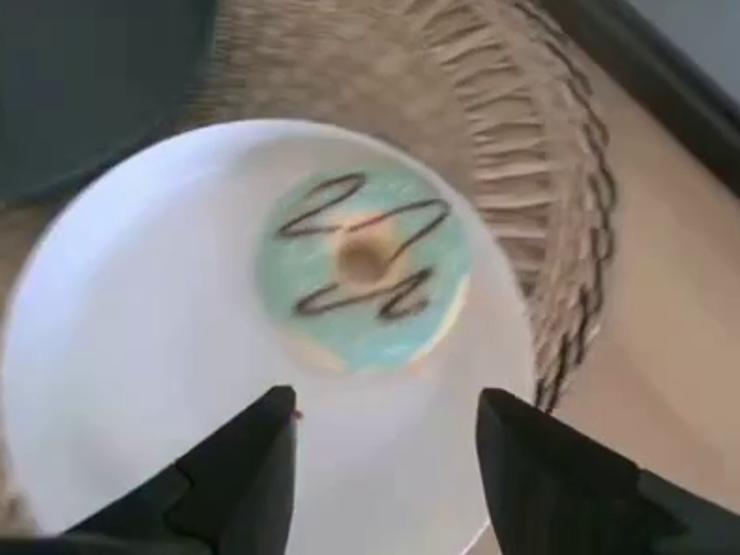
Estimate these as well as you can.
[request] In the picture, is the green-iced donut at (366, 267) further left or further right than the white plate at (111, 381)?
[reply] right
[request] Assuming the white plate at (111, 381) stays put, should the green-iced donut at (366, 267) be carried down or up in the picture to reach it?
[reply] down
